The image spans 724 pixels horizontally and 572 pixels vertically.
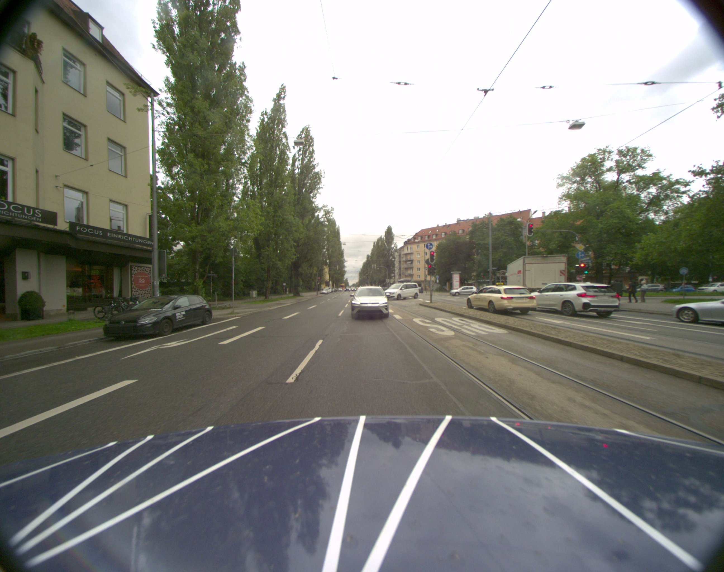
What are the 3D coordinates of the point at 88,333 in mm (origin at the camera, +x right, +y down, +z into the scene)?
(-10670, 1745, 9881)

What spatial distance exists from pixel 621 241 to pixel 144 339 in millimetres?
59890

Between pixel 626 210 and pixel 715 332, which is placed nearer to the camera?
pixel 715 332

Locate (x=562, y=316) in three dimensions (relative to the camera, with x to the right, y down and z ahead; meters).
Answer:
(9.77, 1.37, 12.49)

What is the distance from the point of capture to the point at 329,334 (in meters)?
9.01

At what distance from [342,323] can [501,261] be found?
155 ft

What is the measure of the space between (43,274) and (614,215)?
63.7 metres

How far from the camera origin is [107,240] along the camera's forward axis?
54.6ft

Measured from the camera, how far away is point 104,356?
6.92m

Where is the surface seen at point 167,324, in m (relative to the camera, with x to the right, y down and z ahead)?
(-7.06, 1.29, 9.15)

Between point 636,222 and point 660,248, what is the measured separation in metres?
21.6

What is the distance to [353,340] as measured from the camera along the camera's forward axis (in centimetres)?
784

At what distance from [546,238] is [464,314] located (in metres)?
48.6

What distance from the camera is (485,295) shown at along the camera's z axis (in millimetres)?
14038

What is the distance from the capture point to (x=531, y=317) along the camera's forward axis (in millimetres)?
12335

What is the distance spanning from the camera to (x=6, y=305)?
13.3 metres

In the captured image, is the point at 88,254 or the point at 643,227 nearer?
the point at 88,254

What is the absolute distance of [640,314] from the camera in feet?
46.4

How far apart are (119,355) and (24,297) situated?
11280mm

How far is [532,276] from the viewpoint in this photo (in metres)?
18.1

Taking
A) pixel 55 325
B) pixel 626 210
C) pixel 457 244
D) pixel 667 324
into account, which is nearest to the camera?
pixel 667 324

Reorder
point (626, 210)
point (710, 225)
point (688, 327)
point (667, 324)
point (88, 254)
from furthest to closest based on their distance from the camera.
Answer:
point (626, 210), point (710, 225), point (88, 254), point (667, 324), point (688, 327)

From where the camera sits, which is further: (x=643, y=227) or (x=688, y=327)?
(x=643, y=227)
